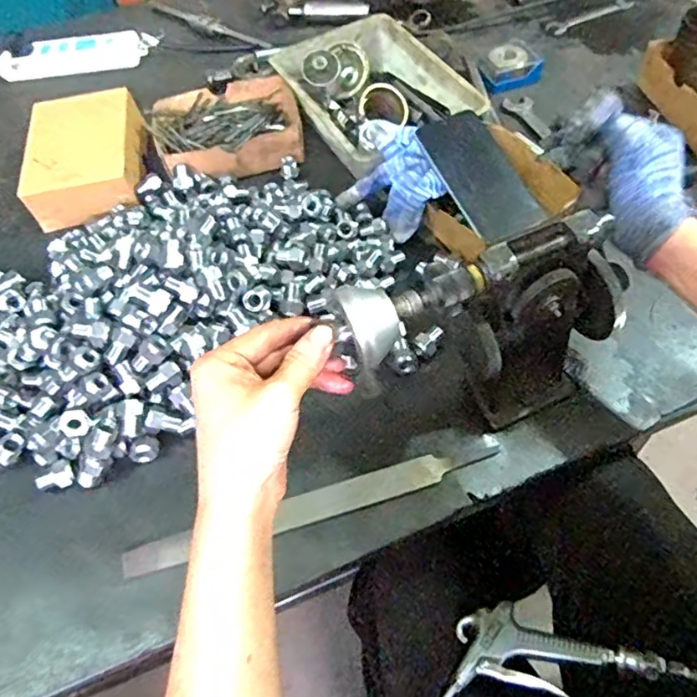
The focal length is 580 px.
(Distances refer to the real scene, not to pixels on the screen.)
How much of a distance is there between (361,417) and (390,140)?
292mm

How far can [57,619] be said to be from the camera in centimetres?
43.8

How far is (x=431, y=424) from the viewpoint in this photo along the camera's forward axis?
0.504 metres

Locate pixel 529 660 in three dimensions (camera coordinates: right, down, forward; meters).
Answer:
(0.153, 0.264, 0.504)

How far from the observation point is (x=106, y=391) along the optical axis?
487 mm

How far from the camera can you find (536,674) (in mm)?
495

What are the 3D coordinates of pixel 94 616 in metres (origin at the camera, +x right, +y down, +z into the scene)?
(-0.186, 0.196, 0.441)

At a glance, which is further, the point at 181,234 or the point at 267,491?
the point at 181,234

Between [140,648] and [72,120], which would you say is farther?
[72,120]

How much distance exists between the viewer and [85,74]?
2.801 feet

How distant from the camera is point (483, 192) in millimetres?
592

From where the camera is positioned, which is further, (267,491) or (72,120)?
(72,120)

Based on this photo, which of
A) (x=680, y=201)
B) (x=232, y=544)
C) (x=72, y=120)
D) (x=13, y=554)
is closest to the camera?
(x=232, y=544)

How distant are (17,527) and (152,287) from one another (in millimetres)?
216

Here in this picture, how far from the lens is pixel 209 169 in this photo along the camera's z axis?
67.3 cm

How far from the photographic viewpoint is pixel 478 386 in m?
0.510

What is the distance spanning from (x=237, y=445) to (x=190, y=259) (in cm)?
24.7

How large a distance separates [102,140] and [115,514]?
1.398 ft

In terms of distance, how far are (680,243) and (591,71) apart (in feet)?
1.578

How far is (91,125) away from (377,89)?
1.113ft

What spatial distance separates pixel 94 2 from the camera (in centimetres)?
205.2

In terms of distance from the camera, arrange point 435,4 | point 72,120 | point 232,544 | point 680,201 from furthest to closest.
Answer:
point 435,4, point 72,120, point 680,201, point 232,544

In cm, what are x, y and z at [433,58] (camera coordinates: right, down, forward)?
(10.5, -35.6, 69.2)
